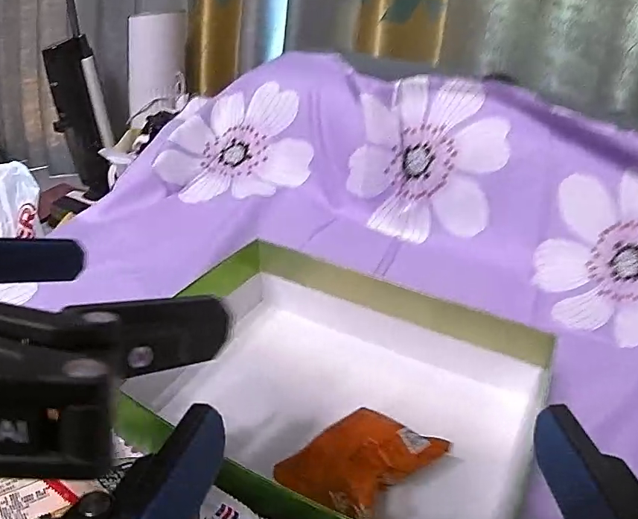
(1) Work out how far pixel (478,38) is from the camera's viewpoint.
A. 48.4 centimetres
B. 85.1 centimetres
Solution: B
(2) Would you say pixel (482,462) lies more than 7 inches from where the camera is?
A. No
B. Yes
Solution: B
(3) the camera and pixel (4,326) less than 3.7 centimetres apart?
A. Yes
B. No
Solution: B
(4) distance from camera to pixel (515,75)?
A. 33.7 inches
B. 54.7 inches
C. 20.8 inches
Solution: A
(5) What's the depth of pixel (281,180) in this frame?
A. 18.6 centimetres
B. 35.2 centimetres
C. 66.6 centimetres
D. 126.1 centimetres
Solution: C
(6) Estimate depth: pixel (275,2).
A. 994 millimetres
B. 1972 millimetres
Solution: A
